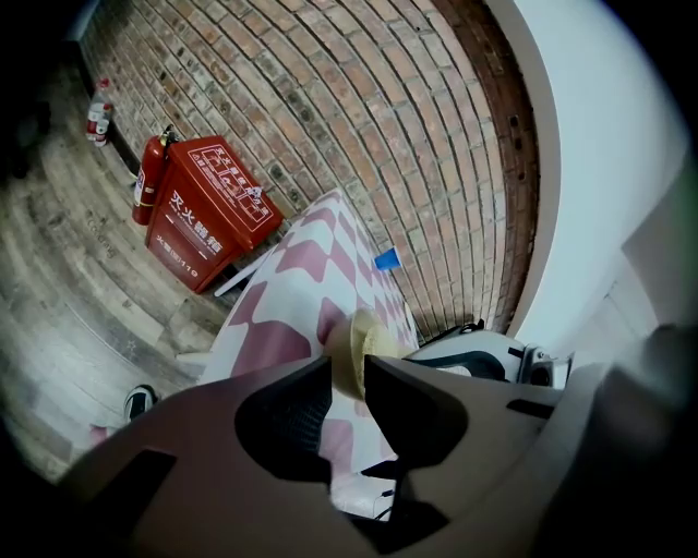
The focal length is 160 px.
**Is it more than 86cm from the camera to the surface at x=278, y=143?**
no

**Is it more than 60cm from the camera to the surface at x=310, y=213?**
no

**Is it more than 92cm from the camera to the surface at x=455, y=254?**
no

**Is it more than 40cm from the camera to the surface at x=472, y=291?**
yes

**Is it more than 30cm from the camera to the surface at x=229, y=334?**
no

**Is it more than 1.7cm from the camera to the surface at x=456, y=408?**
yes

